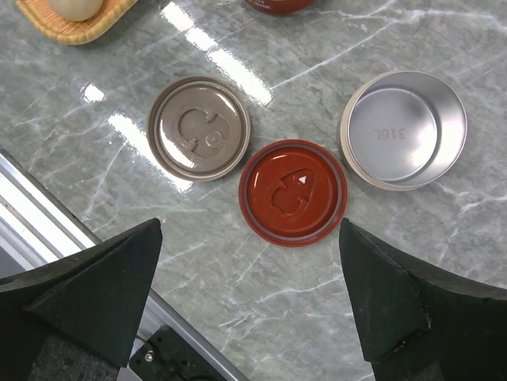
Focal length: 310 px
(1) From the wrist camera view, is the woven tray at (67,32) on the gripper's left side?
Solution: Yep.
(2) Current distance from fingertips to the red lid at (293,184)?
Solution: Distance is 206 mm.
(3) How far across, left or right, is the brown lid at (198,122) from the jaws?
Solution: I'd say 66 mm left.
(4) How far are the pincers' tips from the steel bowl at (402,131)?
Solution: 257 mm away.
(5) How far must I push the gripper forward so the fingertips line up with the woven tray?
Solution: 271 mm from the fingertips.
